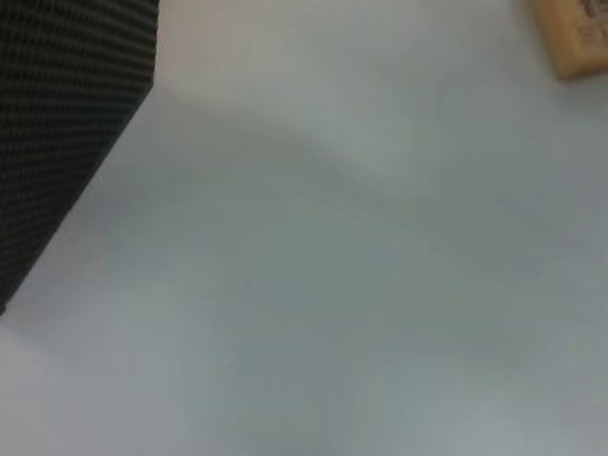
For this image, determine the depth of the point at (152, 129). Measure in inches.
About 9.1in from the camera.
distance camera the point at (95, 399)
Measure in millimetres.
Estimated at 207mm.
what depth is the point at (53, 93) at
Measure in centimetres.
Roughly 16.5cm.
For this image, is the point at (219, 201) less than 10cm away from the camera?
nope
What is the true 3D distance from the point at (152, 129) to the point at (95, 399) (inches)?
Estimated: 2.7in.
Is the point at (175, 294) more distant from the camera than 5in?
yep
